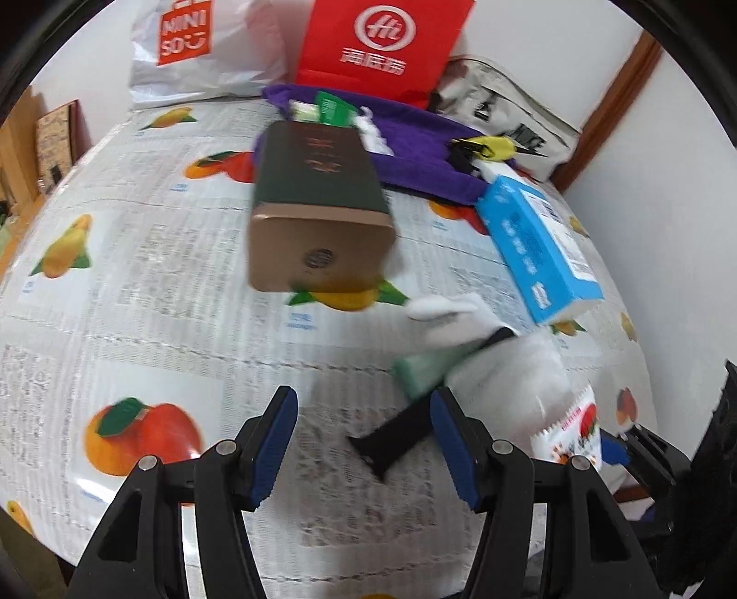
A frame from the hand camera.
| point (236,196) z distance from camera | 20 centimeters |
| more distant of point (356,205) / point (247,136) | Point (247,136) |
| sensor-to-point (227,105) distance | 28 centimeters |
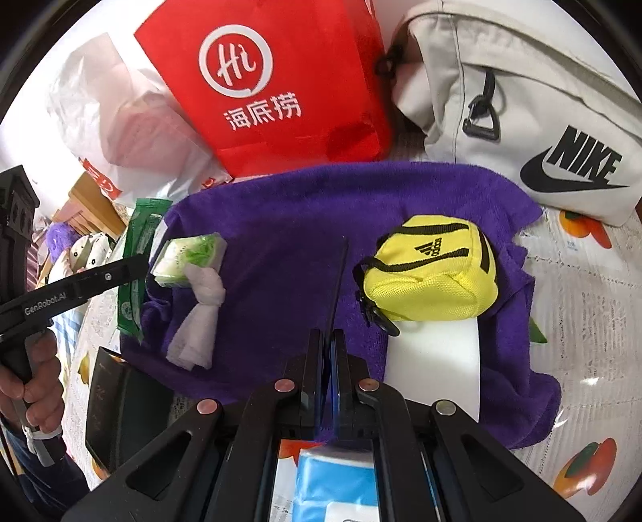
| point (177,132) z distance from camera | 26 centimeters |
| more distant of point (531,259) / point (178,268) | Point (178,268) |
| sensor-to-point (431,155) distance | 22 centimeters |
